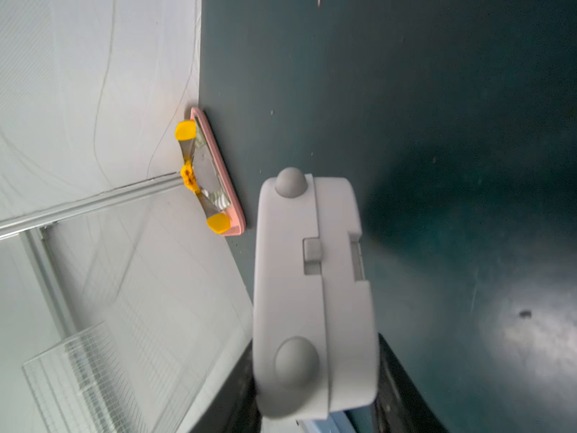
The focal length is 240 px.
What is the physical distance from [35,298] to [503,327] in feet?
2.792

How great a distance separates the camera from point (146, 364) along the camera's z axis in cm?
66.3

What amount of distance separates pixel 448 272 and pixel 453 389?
0.076 meters

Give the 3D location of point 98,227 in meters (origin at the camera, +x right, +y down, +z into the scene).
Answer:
(-0.488, 0.025, 0.678)

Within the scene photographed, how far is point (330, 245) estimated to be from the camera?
0.277ft

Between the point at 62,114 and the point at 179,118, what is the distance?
17.1 centimetres

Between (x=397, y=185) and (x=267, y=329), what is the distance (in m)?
0.096

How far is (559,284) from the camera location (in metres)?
0.077

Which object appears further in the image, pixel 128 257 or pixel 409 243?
pixel 128 257

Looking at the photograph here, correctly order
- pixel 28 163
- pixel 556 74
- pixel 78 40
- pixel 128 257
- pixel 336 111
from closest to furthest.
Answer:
pixel 556 74
pixel 336 111
pixel 78 40
pixel 28 163
pixel 128 257

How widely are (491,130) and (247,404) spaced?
0.390ft

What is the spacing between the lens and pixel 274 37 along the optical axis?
0.602ft

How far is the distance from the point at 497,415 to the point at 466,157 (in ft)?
0.412

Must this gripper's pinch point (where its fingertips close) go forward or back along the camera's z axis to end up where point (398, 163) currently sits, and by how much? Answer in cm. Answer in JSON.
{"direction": "forward", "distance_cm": 2.6}

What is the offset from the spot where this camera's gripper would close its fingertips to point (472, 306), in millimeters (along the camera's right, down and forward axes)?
(79, -9, 14)

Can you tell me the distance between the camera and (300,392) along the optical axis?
0.224ft

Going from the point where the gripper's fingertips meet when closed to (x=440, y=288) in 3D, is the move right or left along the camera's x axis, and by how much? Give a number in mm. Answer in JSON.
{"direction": "right", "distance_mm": 72}

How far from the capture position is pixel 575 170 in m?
0.065

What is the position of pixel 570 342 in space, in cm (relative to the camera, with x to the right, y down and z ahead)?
(10.3, 4.3, 8.0)

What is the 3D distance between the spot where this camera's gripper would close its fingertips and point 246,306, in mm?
702

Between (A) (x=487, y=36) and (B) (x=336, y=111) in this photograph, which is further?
(B) (x=336, y=111)

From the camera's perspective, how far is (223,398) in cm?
7.0

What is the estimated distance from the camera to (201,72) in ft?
1.240

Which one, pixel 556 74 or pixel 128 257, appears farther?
pixel 128 257

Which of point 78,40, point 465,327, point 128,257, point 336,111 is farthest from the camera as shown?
point 128,257

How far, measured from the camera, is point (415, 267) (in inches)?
5.25

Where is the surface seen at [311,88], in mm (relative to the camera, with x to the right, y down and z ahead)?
(17, -82, 164)
